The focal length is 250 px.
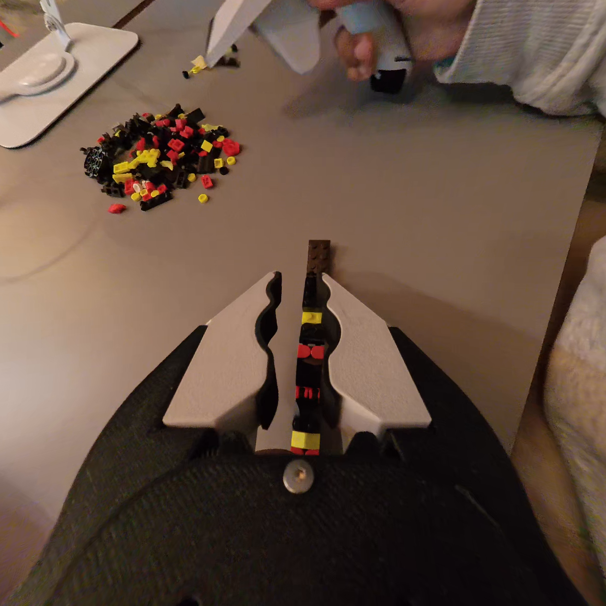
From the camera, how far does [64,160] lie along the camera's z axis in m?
0.272

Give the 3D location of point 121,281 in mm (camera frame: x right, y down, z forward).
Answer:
(-149, -17, 208)

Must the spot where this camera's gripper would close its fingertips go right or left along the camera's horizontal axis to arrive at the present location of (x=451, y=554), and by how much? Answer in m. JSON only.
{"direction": "right", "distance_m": 0.024}

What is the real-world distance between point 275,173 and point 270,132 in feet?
0.177

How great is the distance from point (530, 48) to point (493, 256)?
0.152 meters

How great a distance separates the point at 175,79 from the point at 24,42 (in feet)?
0.995

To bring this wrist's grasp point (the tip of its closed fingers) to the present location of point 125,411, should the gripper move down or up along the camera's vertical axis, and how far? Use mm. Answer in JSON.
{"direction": "down", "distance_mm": 43}

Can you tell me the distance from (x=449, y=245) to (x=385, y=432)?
0.547 ft

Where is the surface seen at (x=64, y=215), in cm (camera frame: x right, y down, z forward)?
(-22.7, -8.3, 24.3)

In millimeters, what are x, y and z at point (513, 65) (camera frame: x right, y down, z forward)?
(160, -180, 193)

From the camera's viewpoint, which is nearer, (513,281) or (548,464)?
(548,464)

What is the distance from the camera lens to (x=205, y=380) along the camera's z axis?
74mm

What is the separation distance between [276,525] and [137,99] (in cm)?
41.6

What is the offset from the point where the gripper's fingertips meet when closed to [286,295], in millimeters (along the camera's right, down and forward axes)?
(-12, 9, 34)

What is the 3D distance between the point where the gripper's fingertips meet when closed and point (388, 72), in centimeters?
20.3

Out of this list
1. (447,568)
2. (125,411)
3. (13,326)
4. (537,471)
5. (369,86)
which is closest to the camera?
(447,568)

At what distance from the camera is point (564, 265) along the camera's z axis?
170mm

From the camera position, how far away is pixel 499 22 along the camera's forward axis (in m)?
0.170

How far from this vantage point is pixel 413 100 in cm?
24.1

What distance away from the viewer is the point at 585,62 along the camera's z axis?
0.570ft

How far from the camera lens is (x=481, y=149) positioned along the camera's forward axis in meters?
0.211

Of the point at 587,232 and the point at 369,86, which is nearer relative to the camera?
the point at 587,232

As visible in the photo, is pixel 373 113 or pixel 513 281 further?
pixel 373 113

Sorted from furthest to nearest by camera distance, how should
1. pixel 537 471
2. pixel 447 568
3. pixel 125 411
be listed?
pixel 537 471
pixel 125 411
pixel 447 568

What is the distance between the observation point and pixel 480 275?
174mm

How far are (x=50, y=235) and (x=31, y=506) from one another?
0.214 m

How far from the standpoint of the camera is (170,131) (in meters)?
0.253
